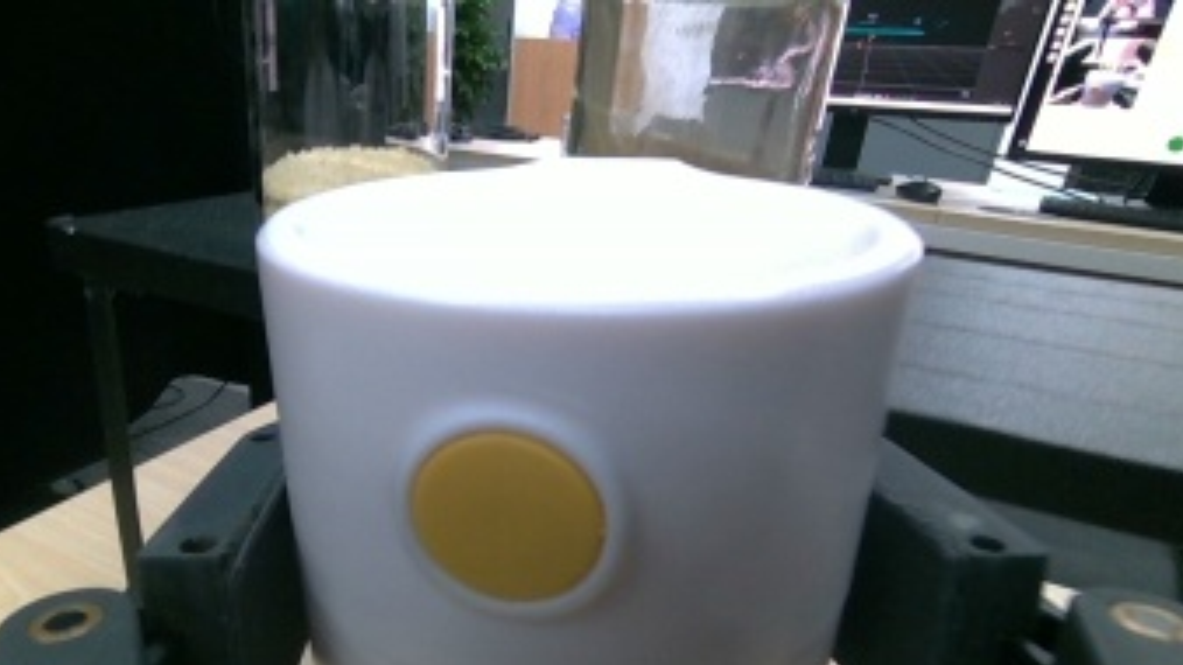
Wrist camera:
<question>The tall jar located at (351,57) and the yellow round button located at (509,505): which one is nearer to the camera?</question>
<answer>The closer one is the yellow round button.</answer>
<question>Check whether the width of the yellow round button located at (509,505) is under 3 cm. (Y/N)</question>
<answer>Y</answer>
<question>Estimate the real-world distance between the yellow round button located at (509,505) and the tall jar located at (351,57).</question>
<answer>About 18 cm, straight-line.</answer>
